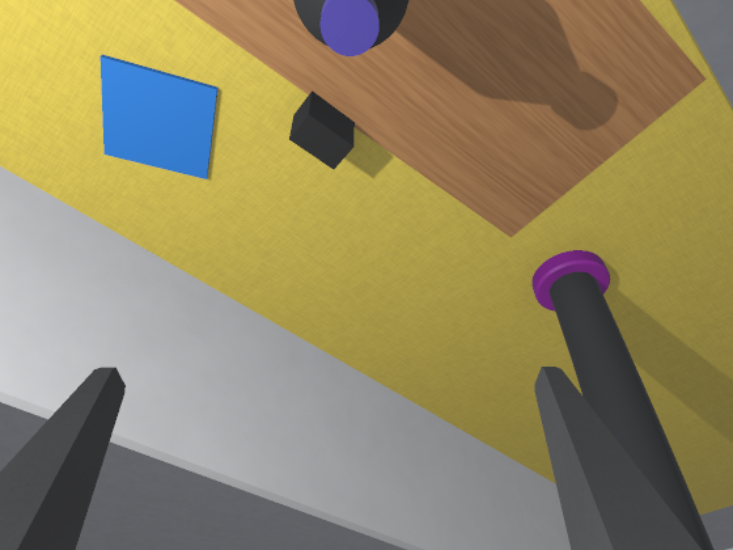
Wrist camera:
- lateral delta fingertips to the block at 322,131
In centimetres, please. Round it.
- From here, 3 centimetres left.
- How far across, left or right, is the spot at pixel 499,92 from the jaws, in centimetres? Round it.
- Around 13 centimetres right.
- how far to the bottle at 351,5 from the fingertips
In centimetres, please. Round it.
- Around 22 centimetres, I'd say.
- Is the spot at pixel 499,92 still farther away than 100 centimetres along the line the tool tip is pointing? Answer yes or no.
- no
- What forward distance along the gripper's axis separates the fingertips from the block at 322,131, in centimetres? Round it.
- Still 36 centimetres.
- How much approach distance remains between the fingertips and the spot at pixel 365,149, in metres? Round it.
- 0.41 metres.
